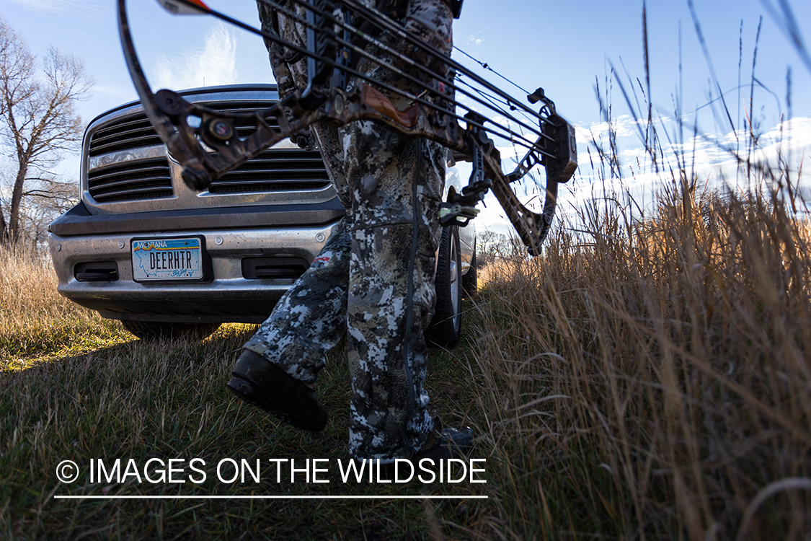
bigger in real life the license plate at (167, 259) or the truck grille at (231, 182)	the truck grille
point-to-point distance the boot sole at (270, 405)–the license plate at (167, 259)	1.1 metres
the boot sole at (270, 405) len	0.3 metres
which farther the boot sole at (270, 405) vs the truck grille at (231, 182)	the truck grille
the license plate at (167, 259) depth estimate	2.3 metres
